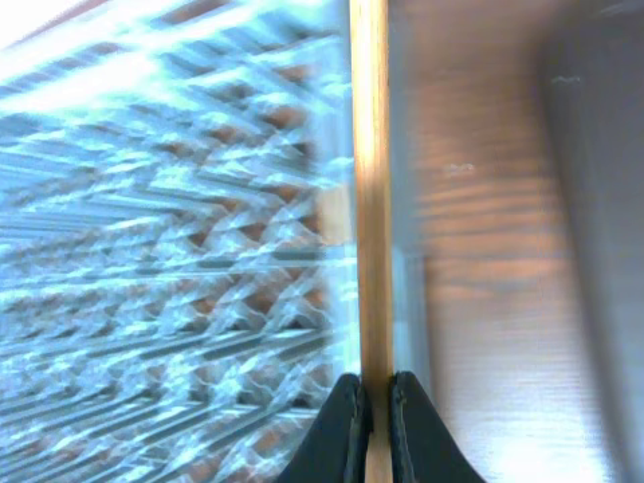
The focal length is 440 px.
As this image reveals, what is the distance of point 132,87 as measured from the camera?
35.3 centimetres

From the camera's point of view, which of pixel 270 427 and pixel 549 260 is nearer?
pixel 549 260

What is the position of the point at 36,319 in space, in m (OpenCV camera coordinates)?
(-0.274, 0.076, 0.448)

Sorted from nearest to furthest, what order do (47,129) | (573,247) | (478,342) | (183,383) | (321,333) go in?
(573,247)
(478,342)
(321,333)
(183,383)
(47,129)

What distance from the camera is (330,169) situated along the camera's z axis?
0.301m

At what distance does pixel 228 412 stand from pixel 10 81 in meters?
0.314

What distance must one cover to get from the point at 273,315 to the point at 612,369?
217 millimetres

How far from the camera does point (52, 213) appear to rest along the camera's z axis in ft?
1.402

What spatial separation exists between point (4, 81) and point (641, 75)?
1.483 ft

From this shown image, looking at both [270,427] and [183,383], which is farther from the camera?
[183,383]

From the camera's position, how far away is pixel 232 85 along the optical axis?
33.4cm

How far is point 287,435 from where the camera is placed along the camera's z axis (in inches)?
12.16

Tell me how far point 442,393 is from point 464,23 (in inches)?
9.28

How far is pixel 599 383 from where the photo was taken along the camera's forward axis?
221mm

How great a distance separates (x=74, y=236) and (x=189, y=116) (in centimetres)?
17.3

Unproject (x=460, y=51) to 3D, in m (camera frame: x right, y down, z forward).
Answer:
(0.089, -0.121, 0.270)

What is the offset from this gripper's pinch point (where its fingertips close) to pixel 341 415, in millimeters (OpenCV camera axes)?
(-6, -5, -23)

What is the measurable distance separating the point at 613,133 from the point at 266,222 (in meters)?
0.229

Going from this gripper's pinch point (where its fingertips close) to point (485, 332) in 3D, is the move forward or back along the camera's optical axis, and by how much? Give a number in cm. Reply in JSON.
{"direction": "forward", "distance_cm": 16.0}

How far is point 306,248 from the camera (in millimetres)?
309

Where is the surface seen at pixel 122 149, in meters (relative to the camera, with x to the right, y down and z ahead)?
(-0.167, -0.078, 0.387)

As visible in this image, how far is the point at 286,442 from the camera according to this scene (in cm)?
30.9

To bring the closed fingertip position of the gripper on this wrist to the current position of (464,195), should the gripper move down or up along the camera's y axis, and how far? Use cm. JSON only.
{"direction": "up", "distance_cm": 6.3}

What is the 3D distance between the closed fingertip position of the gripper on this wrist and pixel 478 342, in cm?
18.6

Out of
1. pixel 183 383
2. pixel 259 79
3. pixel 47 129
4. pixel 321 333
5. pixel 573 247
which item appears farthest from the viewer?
pixel 47 129

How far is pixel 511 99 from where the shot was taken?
0.826 feet

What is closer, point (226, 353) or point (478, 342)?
point (478, 342)
